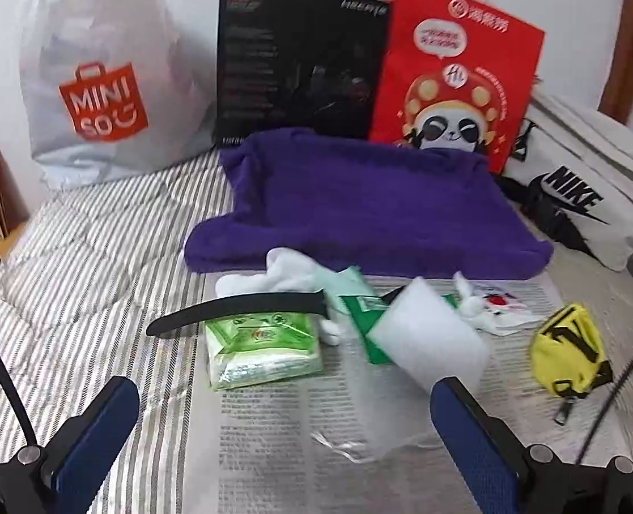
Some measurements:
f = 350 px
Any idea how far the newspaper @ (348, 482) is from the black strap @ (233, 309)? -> 13.6cm
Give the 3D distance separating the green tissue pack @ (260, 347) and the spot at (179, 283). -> 11.0cm
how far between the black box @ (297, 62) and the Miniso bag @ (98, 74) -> 23.8cm
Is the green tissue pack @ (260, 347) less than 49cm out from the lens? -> yes
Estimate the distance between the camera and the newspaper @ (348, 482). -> 17.8cm
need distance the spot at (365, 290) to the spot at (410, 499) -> 15.6cm
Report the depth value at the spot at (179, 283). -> 27.8cm
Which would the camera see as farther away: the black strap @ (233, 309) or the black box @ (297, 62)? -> the black box
